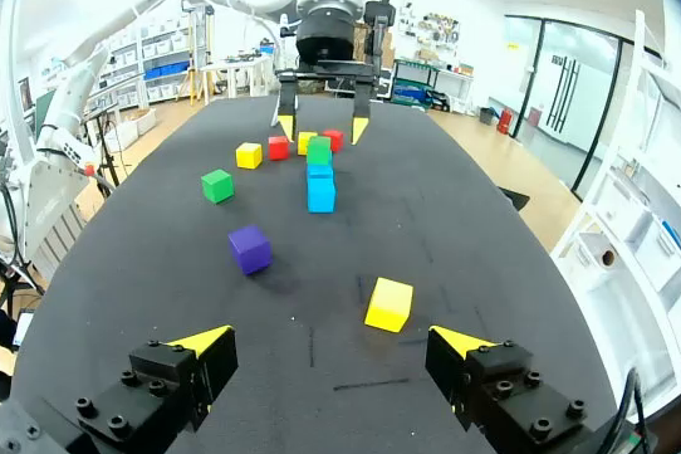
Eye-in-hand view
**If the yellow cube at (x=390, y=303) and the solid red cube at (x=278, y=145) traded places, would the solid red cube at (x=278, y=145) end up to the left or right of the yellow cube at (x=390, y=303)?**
right

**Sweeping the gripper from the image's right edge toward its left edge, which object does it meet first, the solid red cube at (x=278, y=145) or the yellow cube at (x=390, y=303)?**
the yellow cube

